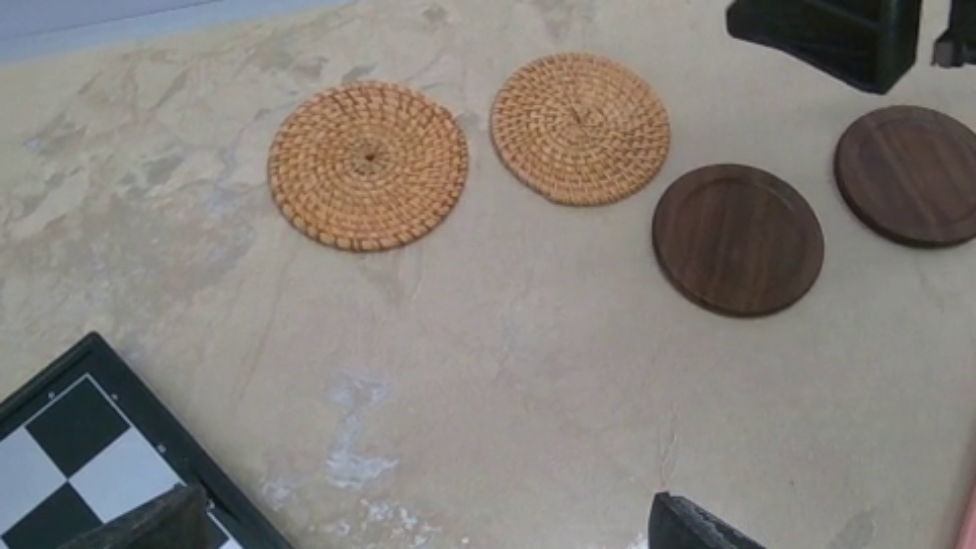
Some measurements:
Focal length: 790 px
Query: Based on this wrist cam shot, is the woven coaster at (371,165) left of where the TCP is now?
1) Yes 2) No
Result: 1
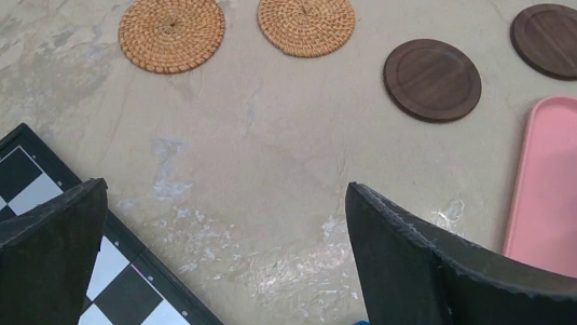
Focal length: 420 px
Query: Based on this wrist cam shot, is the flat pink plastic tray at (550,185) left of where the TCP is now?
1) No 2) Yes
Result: 1
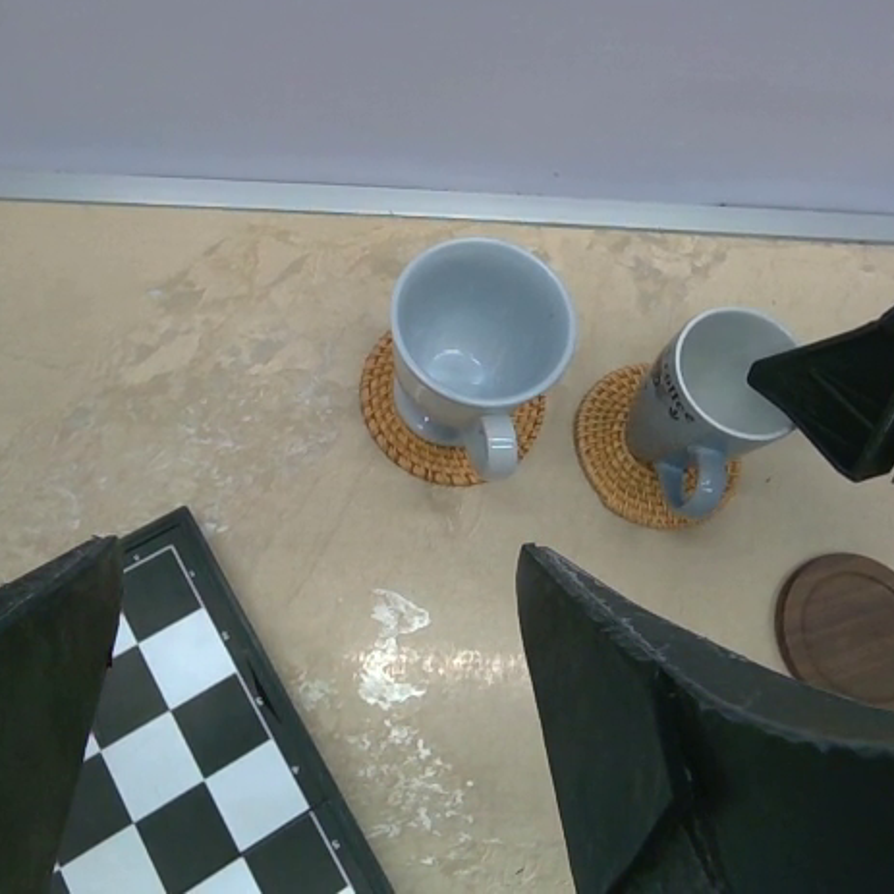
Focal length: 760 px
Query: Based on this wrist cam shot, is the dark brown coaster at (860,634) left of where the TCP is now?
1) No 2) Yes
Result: 1
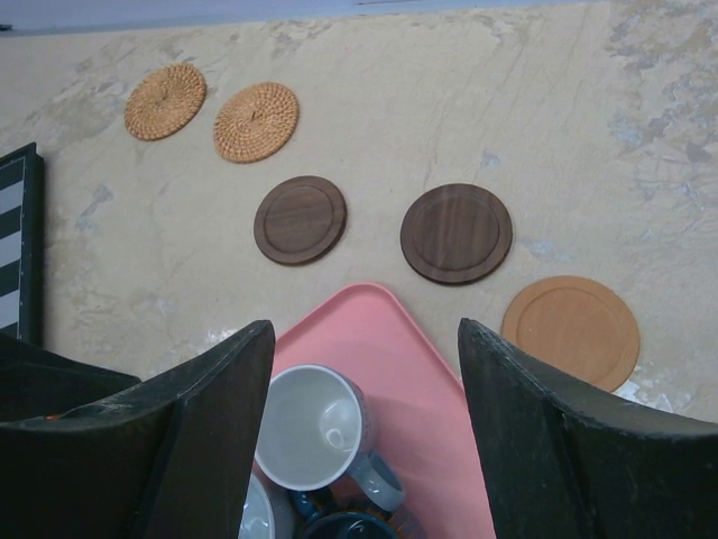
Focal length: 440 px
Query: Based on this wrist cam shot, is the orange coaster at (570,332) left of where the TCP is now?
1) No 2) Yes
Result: 1
